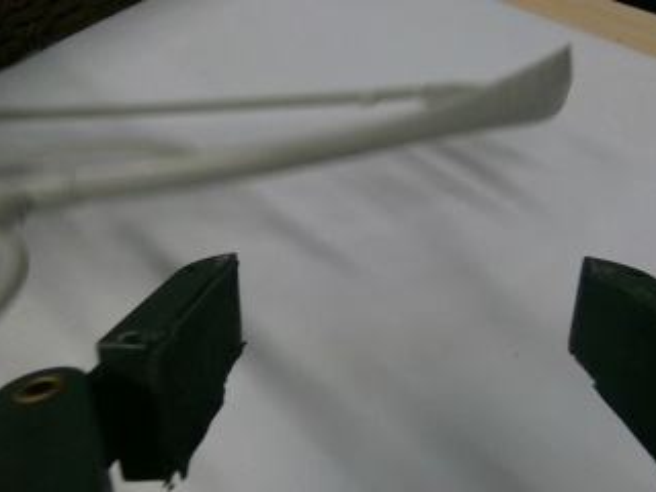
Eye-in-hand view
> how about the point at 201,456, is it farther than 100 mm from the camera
Yes
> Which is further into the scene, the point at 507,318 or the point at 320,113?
The point at 320,113 is farther.
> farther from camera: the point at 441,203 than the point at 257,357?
Yes
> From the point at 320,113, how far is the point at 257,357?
About 158 mm, straight-line.
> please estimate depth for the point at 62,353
Estimated at 207 mm.
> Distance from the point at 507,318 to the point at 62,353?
I'd say 199 mm.
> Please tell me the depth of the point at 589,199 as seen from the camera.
225 mm.
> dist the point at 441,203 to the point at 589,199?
Around 78 mm.
